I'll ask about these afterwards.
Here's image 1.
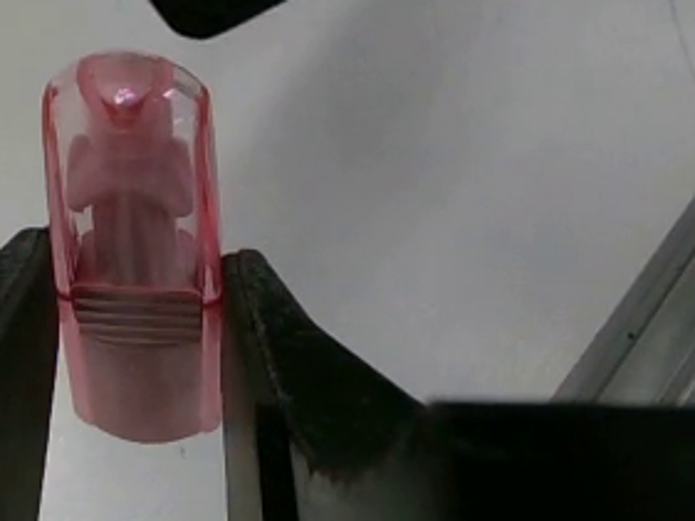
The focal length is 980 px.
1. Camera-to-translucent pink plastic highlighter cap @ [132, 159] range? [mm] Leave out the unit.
117
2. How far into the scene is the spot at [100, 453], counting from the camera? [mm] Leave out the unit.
395
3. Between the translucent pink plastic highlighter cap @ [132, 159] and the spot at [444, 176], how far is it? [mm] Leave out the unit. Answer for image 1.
336
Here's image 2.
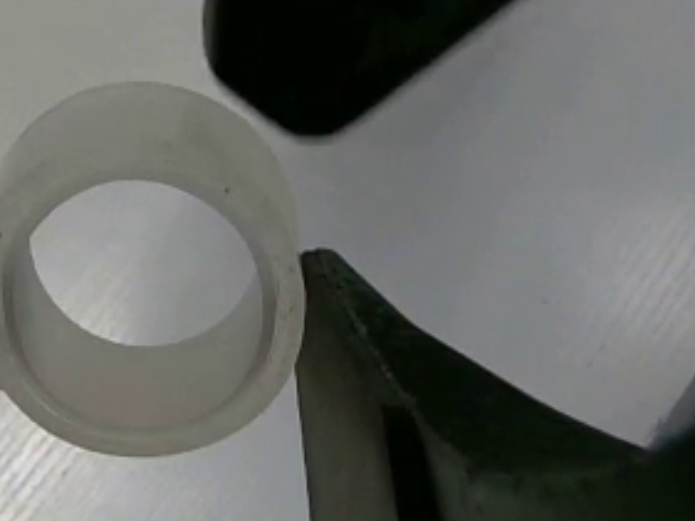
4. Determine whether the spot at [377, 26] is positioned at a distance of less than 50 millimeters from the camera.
No
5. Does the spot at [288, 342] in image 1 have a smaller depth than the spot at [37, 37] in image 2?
Yes
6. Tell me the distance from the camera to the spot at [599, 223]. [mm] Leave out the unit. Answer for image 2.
388
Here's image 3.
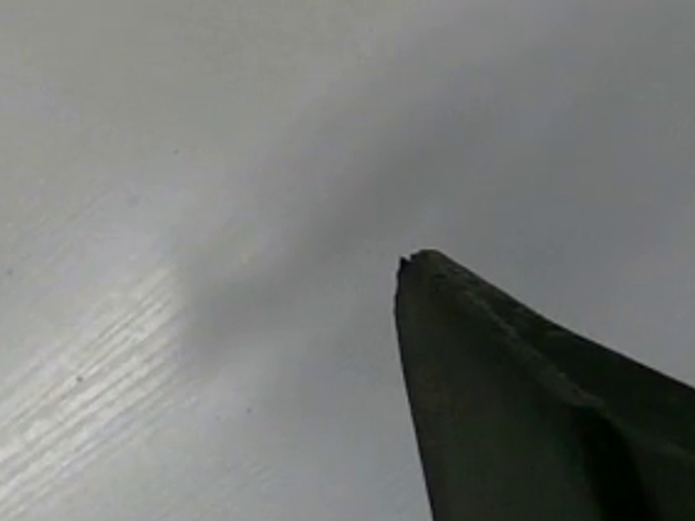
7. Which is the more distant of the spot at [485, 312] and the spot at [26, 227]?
spot at [26, 227]
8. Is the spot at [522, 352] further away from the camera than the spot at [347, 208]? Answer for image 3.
No
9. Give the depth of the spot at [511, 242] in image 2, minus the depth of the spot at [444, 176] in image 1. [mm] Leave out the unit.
-63
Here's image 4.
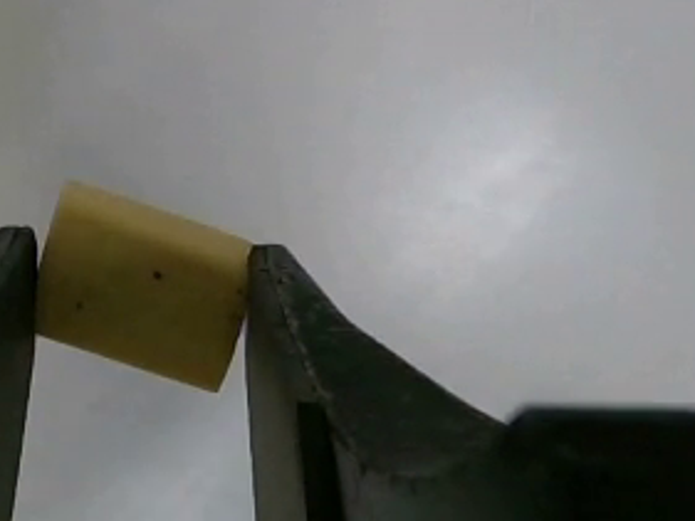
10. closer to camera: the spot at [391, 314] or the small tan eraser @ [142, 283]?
small tan eraser @ [142, 283]
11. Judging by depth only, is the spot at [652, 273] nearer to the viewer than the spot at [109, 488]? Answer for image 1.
No
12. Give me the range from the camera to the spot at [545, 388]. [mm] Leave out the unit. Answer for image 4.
309
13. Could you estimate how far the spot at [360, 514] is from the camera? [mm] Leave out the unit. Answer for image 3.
366
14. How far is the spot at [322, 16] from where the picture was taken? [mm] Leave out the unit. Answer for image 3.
364
